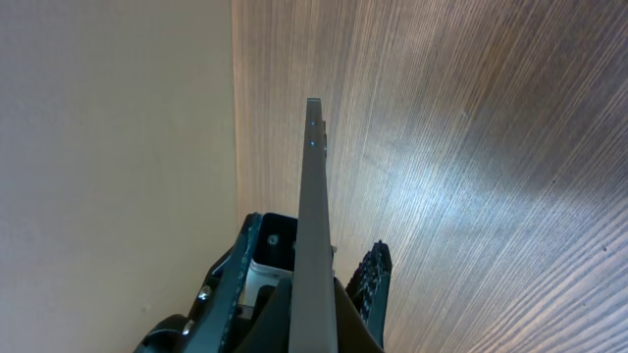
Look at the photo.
Depth to the surface at 425,228, please. In meters, please.
0.385 metres
Is the surface at 399,311 or is the surface at 471,182 the farther one from the camera?
the surface at 399,311
Determine whether the surface at 98,142 is positioned at a distance of less than 1 metre from the camera. Reply YES or NO.
YES
In this photo, does the surface at 625,271 lie less than 0.13 metres from the point the shot was taken from? Reply YES or NO.
NO
